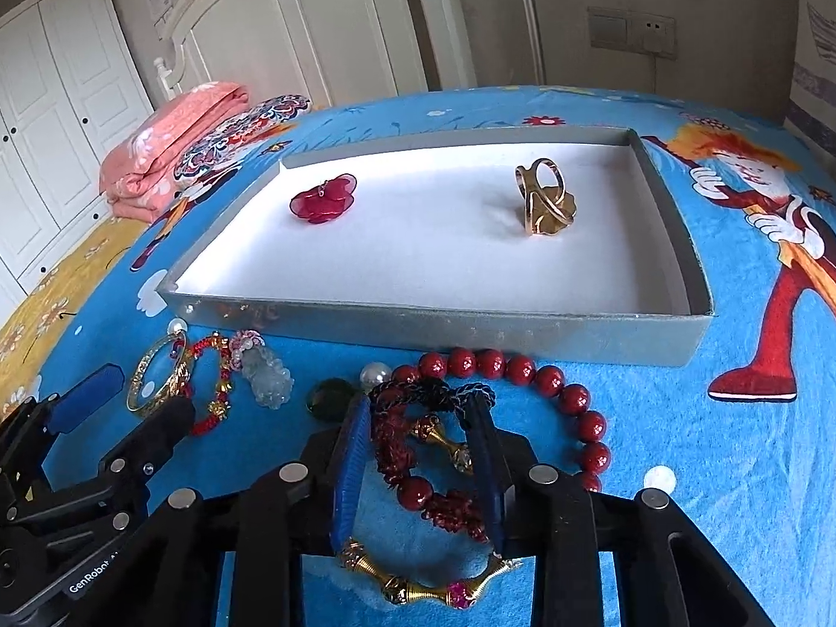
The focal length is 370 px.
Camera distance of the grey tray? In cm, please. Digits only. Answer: 14.9
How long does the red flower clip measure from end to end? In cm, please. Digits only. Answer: 4.7
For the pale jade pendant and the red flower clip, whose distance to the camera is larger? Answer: red flower clip
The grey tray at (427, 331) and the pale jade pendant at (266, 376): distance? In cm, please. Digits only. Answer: 7.7
